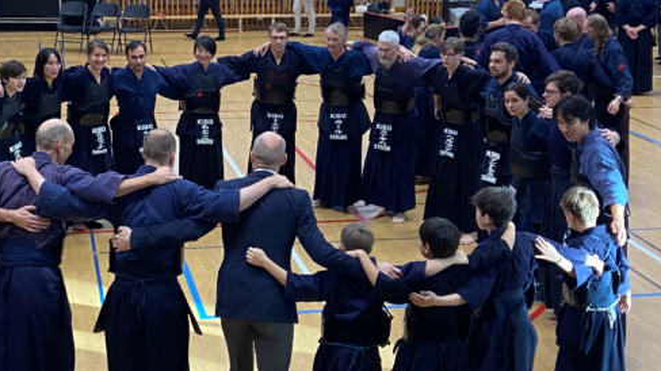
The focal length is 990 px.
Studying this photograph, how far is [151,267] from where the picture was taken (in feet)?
16.3

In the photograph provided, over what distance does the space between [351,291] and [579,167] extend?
8.18ft

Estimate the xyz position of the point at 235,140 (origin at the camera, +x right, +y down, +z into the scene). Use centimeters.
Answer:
(-122, -58, 1257)

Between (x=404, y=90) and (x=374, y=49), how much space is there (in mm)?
557

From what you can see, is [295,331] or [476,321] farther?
[295,331]

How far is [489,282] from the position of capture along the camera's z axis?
4.96 meters

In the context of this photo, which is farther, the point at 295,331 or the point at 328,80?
the point at 328,80

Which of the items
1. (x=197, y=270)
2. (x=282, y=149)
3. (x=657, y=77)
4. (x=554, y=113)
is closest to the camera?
(x=282, y=149)

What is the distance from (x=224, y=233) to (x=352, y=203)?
513 cm

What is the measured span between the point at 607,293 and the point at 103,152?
5054mm

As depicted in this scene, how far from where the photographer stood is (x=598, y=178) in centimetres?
639

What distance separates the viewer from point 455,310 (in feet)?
16.2

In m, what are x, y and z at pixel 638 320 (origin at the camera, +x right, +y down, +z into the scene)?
(2.30, 1.01, 7.58)

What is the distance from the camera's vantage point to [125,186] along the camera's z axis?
16.0 ft

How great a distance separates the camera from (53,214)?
16.0 ft

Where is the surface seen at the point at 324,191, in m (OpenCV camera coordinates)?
(-0.06, 0.06, 10.06)

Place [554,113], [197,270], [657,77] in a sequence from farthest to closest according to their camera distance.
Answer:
1. [657,77]
2. [197,270]
3. [554,113]

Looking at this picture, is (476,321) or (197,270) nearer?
(476,321)

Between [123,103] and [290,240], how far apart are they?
4434 mm

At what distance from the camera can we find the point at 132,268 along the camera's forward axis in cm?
497

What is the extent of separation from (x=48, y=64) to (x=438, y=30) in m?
4.12

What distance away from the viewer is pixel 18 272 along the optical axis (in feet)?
16.4

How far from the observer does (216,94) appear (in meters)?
9.32
